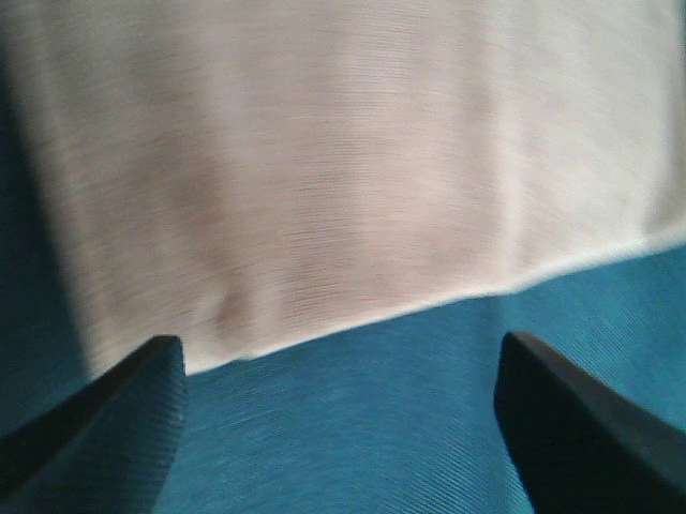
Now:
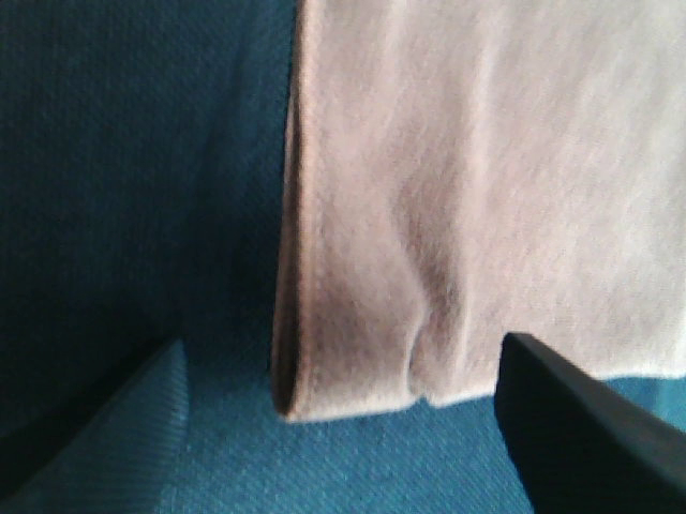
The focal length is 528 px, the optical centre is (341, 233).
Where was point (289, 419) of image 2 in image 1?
hidden
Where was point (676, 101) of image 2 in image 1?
[459, 58]
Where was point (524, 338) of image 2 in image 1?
on the gripper
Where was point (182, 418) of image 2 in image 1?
on the gripper
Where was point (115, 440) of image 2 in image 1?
on the gripper
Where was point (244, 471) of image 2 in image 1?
hidden
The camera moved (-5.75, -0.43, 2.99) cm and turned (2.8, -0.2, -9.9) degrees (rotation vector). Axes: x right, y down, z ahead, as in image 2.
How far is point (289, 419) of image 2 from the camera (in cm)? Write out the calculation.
Match in image 1: hidden, so can't triangulate
Depth by eye ≈ 12.7 cm
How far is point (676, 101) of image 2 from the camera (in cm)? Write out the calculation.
Match in image 1: (459, 58)
Lens distortion: small
Corrected for the turn = (459, 58) rotated by (-2.8, 0.2, 9.9) degrees = (485, 109)
Shift in x = 485 - 676 = -191 px
Pixels from centre = 485 - 341 = 144 px
Depth = (focal length · move right - pixels from centre · move ahead) / shift = (528 · (-5.75) - 144 · 2.99) / (-191) = (-3036 - 430.56) / (-191) = -3466.56 / (-191) = 18.1 cm
